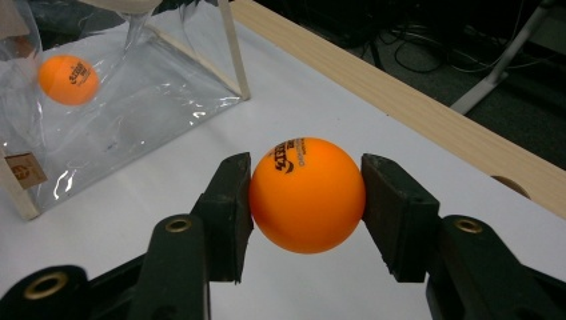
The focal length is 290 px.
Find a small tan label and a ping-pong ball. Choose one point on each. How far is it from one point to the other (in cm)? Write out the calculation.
Small tan label: pixel (22, 163), depth ≈ 23.7 cm
Ping-pong ball: pixel (67, 78), depth ≈ 22.2 cm
Offset in the image plane ≈ 8.2 cm
Depth offset = 23.7 - 22.2 = 1.5 cm
Total distance = √(offset in the image plane² + depth offset²) = √(8.2² + 1.5²) = 8.3 cm
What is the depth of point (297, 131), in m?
0.33
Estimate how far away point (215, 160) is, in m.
0.30
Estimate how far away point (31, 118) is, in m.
0.24
